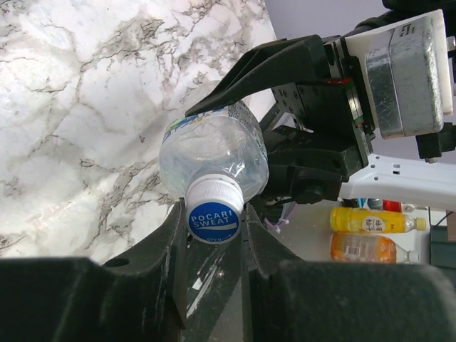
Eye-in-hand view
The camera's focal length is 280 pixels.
### Report x, y, z in m for the labelled bottle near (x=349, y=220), relative to the camera, with axes x forward, y left, z up.
(0.749, -0.322, -0.124)

